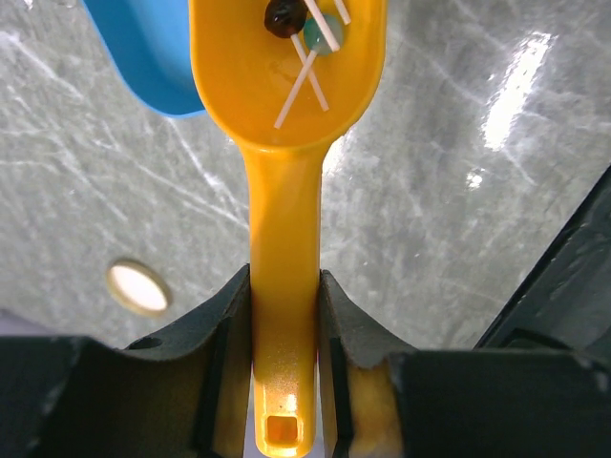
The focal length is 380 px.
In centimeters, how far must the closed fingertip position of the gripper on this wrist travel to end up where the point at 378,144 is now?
14.3

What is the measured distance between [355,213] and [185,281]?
0.224 m

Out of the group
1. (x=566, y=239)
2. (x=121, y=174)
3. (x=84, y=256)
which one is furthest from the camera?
(x=84, y=256)

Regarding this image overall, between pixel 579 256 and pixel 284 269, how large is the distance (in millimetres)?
239

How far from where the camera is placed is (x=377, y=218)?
0.291m

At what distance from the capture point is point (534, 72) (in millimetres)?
204

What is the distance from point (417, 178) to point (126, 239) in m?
0.315

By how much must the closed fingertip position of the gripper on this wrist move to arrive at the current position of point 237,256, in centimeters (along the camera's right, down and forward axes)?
(-6.0, 0.7, 21.9)

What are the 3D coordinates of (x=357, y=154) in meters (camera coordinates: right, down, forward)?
(0.038, -0.055, 0.265)

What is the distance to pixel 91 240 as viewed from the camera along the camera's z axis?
43.1cm

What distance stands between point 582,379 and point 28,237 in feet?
1.900

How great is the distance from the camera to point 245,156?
109 mm

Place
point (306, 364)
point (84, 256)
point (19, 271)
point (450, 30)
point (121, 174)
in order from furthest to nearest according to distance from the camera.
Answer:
point (19, 271) → point (84, 256) → point (121, 174) → point (450, 30) → point (306, 364)

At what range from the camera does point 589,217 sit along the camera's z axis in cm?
23.9

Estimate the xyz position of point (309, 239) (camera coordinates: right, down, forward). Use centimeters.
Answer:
(0.2, 0.2, 11.5)

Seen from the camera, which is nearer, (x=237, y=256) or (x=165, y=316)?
(x=237, y=256)

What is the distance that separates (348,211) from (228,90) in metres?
0.200

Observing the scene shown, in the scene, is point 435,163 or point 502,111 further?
point 435,163

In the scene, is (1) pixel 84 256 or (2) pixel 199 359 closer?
(2) pixel 199 359

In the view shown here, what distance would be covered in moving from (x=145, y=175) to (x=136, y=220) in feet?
0.216

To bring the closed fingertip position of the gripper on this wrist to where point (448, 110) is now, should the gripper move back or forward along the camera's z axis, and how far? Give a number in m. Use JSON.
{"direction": "forward", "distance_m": 0.080}

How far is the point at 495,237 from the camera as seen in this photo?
26.9 cm

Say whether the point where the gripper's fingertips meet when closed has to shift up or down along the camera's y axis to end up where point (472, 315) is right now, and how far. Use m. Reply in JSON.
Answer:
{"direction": "down", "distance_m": 0.054}

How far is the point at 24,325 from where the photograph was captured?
0.659 meters

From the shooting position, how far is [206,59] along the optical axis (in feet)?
0.338

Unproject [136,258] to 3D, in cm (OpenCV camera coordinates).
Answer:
(-19.0, 3.0, 42.3)

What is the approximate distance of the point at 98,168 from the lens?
35.6 cm
